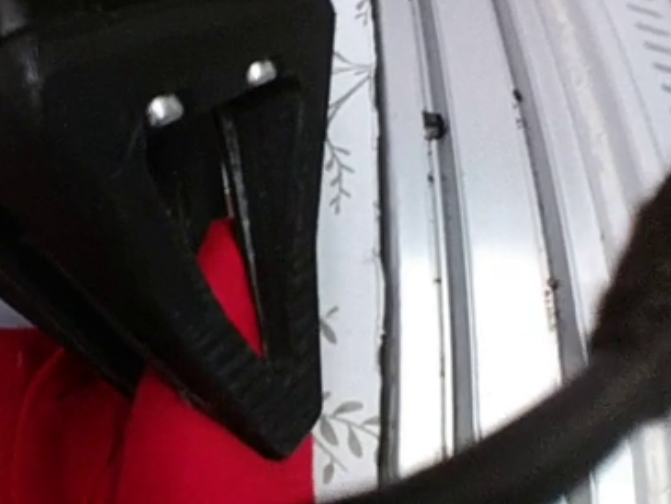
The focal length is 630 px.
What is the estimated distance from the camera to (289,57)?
9.6cm

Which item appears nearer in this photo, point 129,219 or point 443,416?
point 129,219

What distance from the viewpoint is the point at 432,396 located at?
0.135 metres

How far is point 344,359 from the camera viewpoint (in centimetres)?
13.6

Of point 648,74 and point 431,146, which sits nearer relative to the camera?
point 431,146

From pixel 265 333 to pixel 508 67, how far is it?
0.427ft

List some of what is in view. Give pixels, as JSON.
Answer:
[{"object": "black cable", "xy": [670, 280]}]

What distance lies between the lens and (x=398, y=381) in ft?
0.446

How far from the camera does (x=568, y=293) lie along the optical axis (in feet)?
0.501

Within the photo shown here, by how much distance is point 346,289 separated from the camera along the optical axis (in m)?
0.145

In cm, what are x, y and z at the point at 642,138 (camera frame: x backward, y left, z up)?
(-18.2, -9.8, 3.6)

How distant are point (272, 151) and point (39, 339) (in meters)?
0.066

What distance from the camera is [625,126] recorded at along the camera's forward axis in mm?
184

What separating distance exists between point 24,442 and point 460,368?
95 mm

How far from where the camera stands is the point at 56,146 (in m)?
0.061

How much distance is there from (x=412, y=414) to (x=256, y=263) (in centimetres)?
5.3

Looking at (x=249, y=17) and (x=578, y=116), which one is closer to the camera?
(x=249, y=17)

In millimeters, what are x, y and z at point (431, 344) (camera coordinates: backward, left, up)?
(-141, -22, -21)
